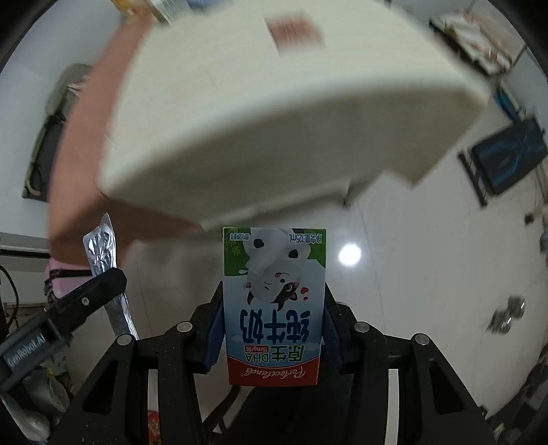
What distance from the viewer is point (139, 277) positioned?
105.7cm

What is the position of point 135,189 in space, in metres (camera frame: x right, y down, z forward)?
(-0.152, -0.049, 0.196)

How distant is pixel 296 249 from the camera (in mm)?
94

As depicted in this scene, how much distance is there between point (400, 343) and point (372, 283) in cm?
82.1

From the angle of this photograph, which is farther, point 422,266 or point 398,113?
point 422,266

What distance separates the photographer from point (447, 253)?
71.0 centimetres

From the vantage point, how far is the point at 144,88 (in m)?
0.183

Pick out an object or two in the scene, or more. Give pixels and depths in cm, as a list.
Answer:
- upside-down milk carton (274,308): 9.3 cm
- desk (240,120): 14.9 cm

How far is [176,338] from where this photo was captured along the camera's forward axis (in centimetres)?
6.6

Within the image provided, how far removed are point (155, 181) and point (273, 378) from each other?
0.210 m

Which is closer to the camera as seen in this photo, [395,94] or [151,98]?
[395,94]

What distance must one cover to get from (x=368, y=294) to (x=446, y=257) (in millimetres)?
425

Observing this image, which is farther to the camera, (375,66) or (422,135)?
(422,135)

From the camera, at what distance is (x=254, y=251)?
0.095 m

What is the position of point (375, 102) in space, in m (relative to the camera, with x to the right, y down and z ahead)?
(0.090, -0.114, 0.142)

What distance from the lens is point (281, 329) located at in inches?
3.66

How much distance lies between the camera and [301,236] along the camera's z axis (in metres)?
0.095

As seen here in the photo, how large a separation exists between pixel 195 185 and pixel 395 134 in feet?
0.792
